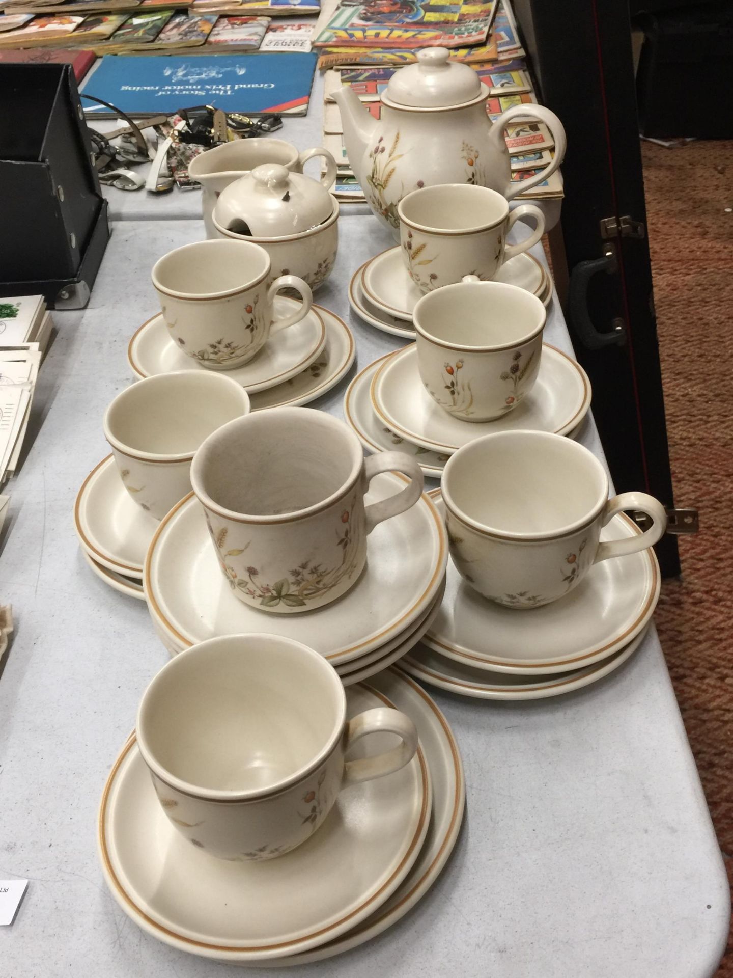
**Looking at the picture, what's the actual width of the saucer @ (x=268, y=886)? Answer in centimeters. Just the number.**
16.2

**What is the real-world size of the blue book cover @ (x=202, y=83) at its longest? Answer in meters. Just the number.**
0.254

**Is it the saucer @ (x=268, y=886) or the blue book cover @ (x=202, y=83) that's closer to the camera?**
saucer

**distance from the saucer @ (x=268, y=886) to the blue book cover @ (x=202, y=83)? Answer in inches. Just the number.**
41.0

